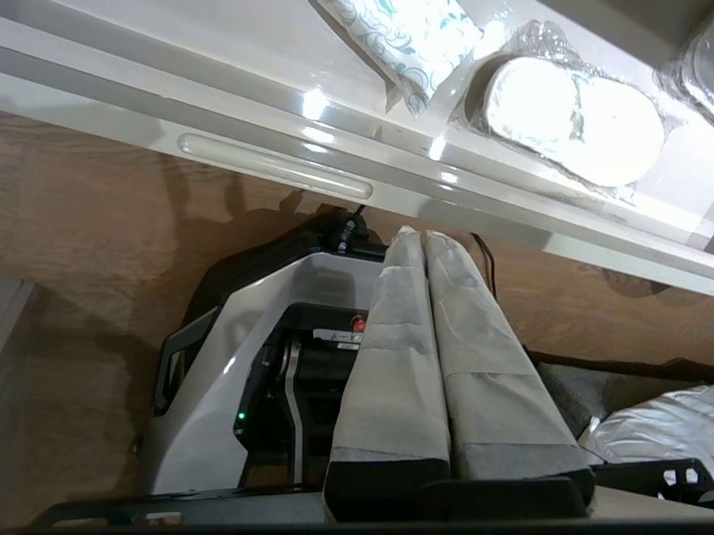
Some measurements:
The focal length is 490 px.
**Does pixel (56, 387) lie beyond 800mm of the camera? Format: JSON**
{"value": true}

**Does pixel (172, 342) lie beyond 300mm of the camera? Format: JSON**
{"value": true}

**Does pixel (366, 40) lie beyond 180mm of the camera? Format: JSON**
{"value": true}

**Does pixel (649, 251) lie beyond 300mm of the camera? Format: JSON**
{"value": true}

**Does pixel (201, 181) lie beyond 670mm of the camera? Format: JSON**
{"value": true}

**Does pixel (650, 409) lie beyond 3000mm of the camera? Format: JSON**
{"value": false}

